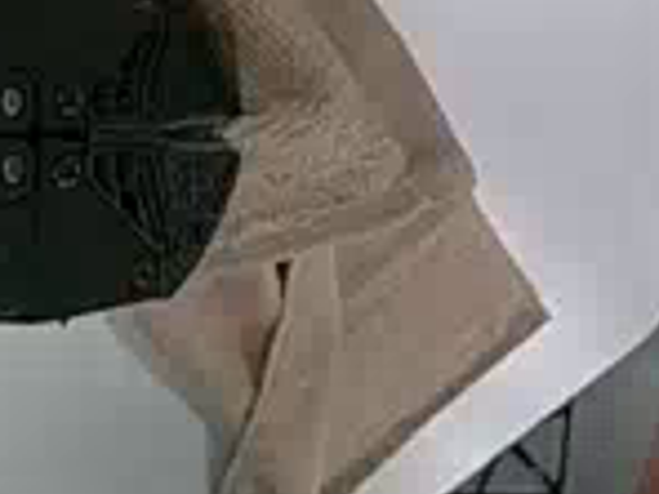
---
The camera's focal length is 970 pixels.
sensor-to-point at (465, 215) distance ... 605 millimetres
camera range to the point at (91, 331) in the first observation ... 496 millimetres
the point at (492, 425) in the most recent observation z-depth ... 908 millimetres
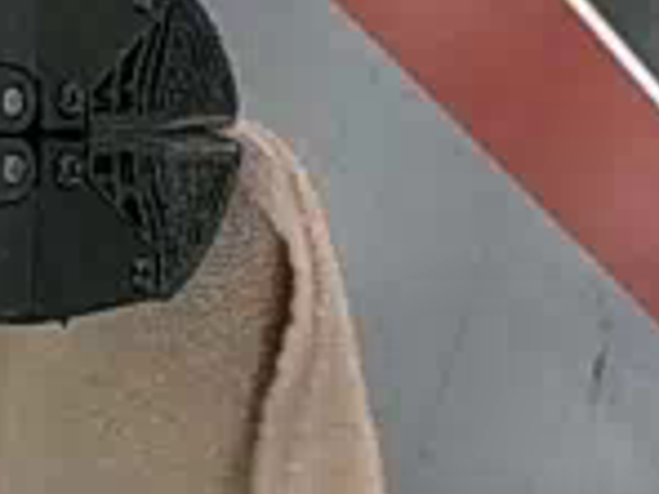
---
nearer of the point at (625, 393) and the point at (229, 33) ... The point at (229, 33)
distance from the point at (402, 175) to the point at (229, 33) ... 464 millimetres
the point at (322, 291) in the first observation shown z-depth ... 560 millimetres
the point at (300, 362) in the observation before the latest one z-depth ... 598 millimetres
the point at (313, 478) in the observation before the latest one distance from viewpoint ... 711 millimetres
